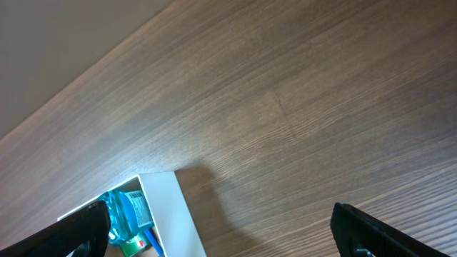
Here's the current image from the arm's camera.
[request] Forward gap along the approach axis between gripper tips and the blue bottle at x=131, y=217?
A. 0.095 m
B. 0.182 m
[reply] B. 0.182 m
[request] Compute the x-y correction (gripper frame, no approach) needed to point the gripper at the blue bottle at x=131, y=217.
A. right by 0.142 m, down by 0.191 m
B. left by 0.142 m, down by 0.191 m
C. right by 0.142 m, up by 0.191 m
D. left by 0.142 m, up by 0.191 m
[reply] B. left by 0.142 m, down by 0.191 m
